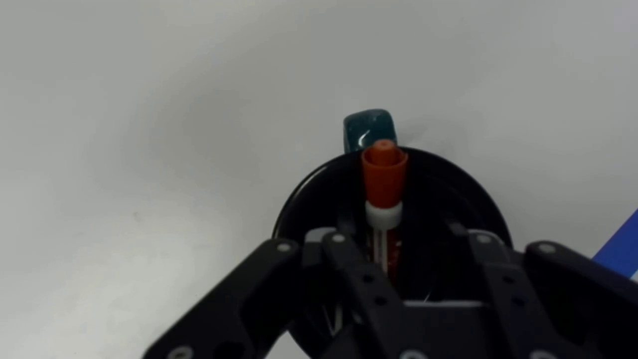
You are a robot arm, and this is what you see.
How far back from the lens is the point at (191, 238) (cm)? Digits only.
25.9
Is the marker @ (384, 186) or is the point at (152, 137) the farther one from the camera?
point at (152, 137)
